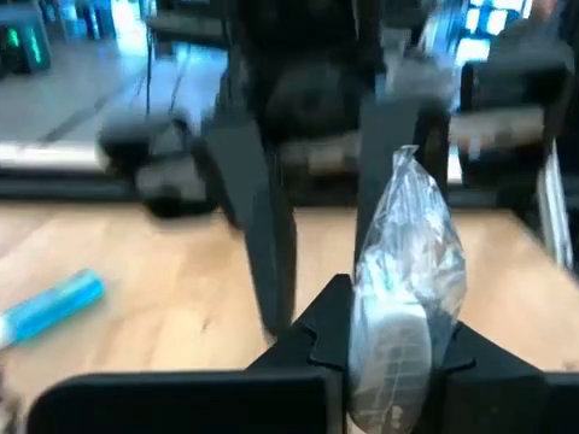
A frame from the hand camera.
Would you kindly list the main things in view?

Robot grippers, a clear-wrapped white item, a blue cylindrical object, a table

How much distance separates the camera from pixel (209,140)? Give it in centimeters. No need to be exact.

14 cm.

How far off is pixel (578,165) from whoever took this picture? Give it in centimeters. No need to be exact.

57 cm.

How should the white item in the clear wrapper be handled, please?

Grip it gently, without tearing the wrapper

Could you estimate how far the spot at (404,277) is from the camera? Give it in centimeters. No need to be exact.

6 cm.

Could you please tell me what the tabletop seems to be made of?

Light-coloured wood

